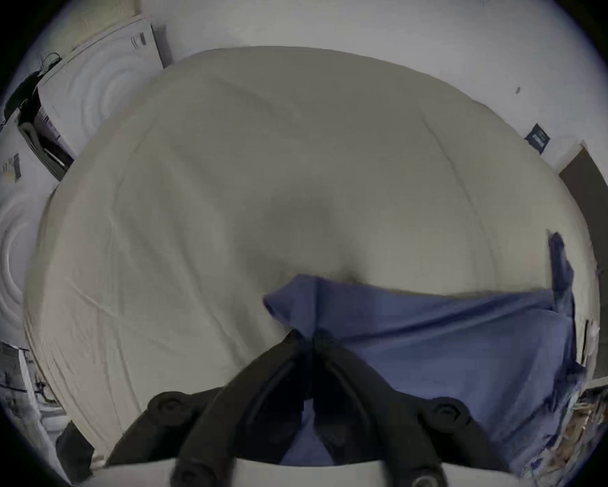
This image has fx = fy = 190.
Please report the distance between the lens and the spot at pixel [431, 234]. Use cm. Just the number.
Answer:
15.3
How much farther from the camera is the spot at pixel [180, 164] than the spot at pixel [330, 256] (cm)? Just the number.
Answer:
3.6
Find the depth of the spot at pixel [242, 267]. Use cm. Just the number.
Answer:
13.8
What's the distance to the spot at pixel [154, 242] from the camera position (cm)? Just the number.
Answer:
14.4
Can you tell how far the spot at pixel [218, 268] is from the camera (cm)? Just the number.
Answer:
13.7
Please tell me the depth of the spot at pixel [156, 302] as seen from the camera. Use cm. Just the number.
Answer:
12.5
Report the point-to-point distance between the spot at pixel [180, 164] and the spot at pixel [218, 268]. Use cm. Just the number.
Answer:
13.6
